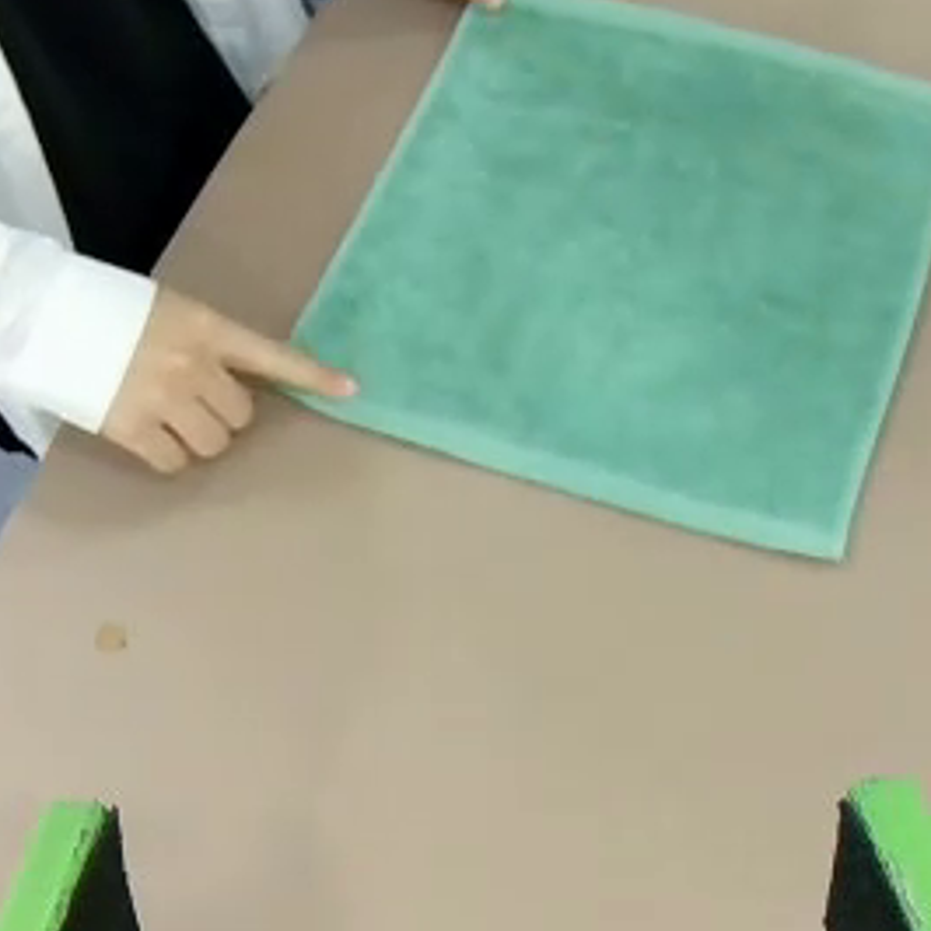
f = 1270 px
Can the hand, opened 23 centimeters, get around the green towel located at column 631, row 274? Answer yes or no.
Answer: No
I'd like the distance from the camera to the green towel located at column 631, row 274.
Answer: 0.731 meters
